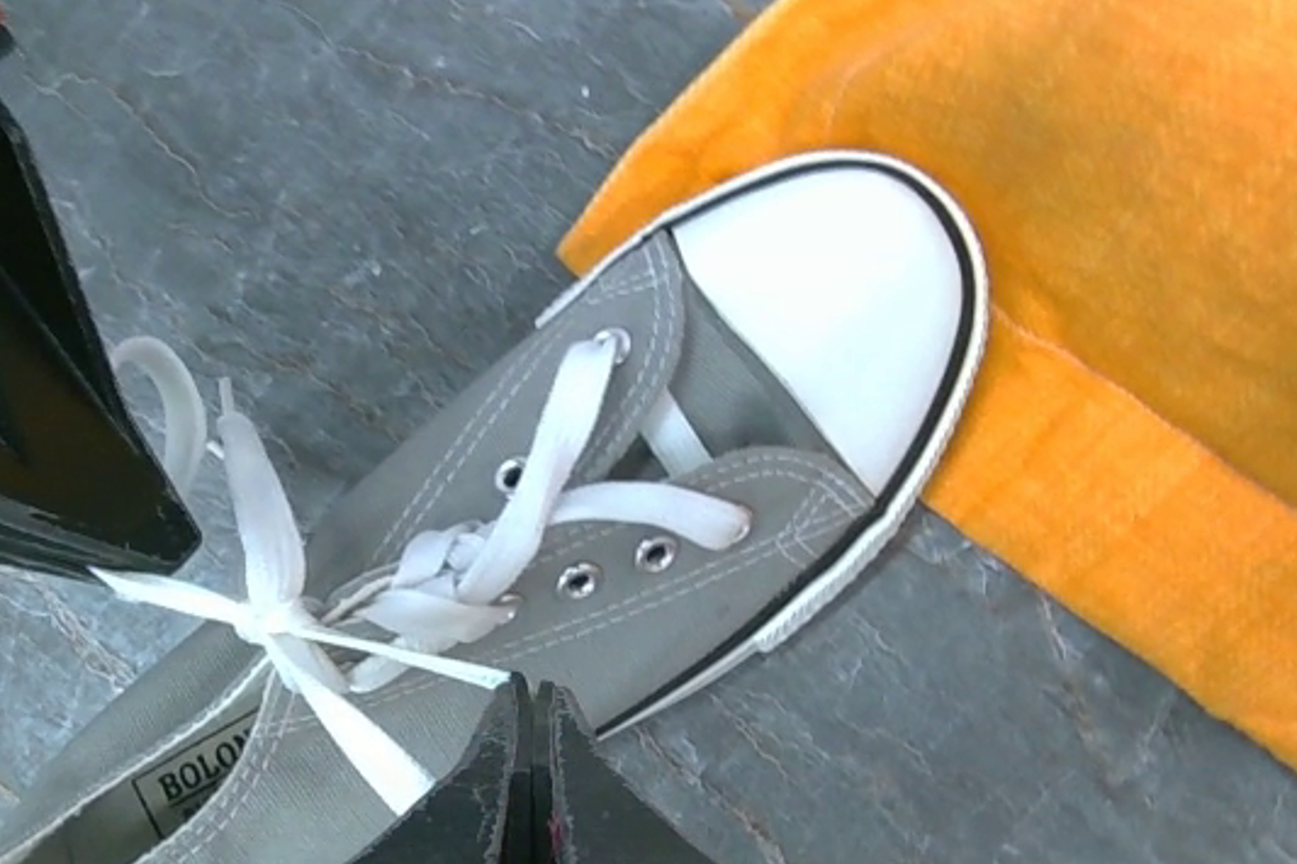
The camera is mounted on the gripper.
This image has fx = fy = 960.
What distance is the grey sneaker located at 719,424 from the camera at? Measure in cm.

Estimated at 19.3 cm.

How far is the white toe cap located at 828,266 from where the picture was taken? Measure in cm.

Depth: 19.0 cm.

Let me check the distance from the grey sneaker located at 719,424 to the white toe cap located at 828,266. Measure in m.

Straight line: 0.038 m.

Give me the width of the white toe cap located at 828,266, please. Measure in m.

0.056 m wide.

